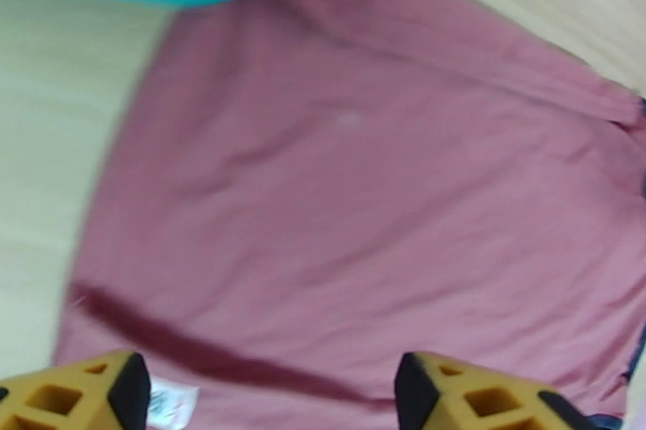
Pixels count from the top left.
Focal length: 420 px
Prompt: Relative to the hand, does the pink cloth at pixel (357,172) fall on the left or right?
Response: Right.

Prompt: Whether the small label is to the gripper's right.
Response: No.

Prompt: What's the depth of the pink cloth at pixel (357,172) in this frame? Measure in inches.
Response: Roughly 9.7 in.

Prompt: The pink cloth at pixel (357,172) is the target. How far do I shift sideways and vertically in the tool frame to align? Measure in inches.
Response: Right: 2.1 in, then down: 1.2 in.

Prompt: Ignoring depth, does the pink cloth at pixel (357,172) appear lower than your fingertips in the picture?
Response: No.

